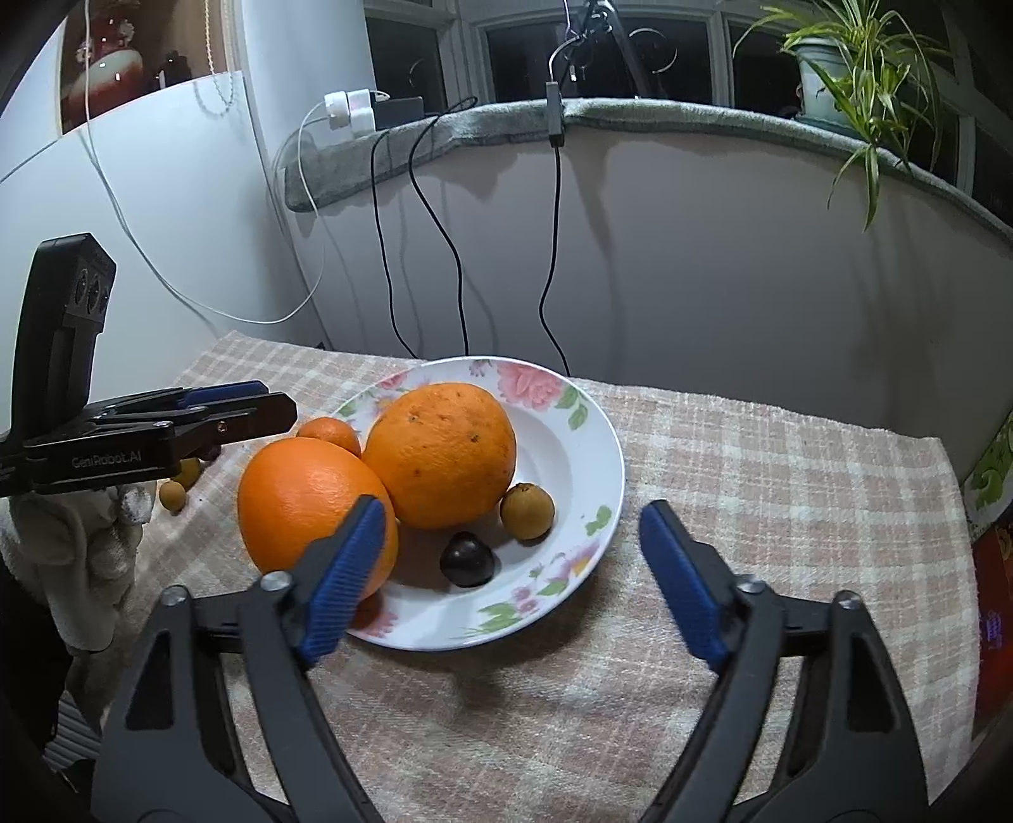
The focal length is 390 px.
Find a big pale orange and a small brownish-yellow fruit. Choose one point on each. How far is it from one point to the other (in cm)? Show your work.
Big pale orange: pixel (439, 453), depth ≈ 15.7 cm
Small brownish-yellow fruit: pixel (527, 509), depth ≈ 16.7 cm
Gap across the image ≈ 4.5 cm
Depth gap = 16.7 − 15.7 = 1.0 cm
Distance = √(gap across the image² + depth gap²) = √(4.5² + 1.0²) = 4.6 cm
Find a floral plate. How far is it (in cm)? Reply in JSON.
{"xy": [573, 405], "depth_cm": 21.2}
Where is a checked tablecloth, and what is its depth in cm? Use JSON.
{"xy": [760, 480], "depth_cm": 18.7}
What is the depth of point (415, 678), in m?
0.134
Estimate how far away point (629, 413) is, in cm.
24.3
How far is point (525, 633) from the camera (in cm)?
14.8
